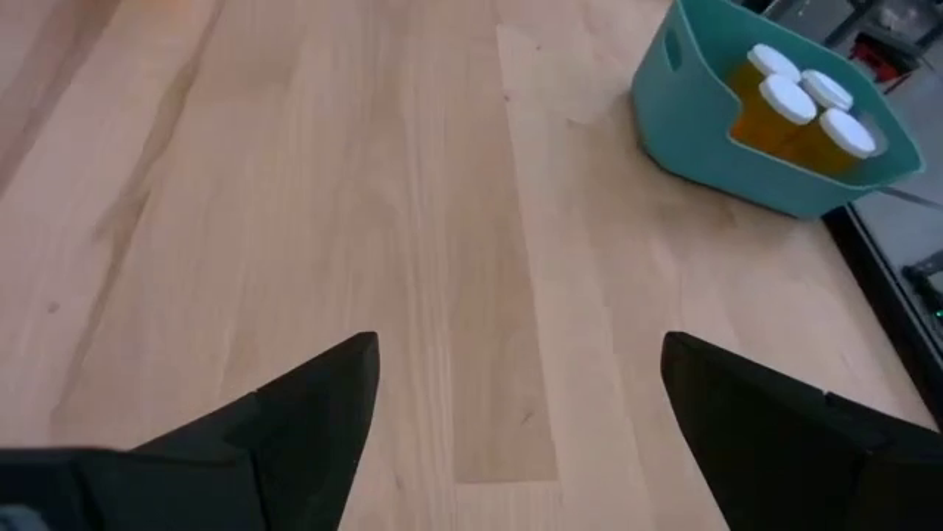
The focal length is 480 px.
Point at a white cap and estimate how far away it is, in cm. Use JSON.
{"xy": [787, 98], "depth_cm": 34.7}
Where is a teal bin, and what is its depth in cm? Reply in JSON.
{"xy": [685, 103], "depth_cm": 32.0}
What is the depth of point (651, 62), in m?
0.369
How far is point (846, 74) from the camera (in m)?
0.406
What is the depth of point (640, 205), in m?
0.333
